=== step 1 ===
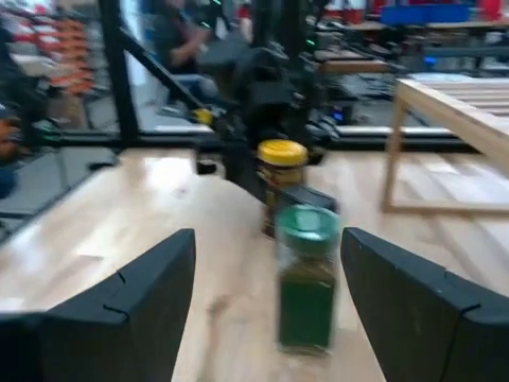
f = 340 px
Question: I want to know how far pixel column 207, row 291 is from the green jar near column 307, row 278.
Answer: 13.5 centimeters

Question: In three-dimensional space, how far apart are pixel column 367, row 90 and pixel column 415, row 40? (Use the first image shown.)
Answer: 79.6 centimeters

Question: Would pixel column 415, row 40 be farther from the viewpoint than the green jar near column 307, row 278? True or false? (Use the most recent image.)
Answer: true

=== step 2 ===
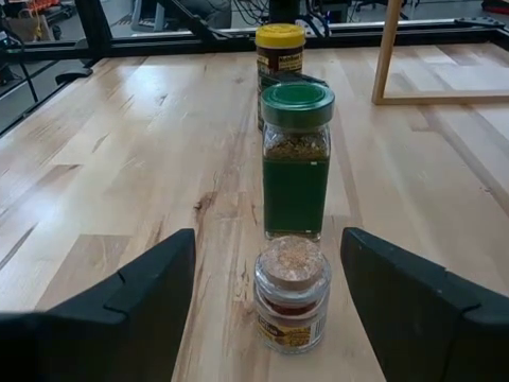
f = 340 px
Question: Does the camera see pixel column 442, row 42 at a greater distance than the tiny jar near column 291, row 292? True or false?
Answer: true

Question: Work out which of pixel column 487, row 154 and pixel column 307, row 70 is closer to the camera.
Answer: pixel column 487, row 154

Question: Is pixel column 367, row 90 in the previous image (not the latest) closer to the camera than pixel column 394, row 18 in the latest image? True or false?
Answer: false

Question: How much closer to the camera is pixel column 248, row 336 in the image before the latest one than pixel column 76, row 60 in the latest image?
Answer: 41.8 centimeters

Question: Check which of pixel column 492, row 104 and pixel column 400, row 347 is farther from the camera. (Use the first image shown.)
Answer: pixel column 492, row 104

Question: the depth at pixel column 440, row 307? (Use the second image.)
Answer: 6.6 centimeters

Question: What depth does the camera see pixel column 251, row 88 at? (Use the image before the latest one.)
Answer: 41.5 centimeters

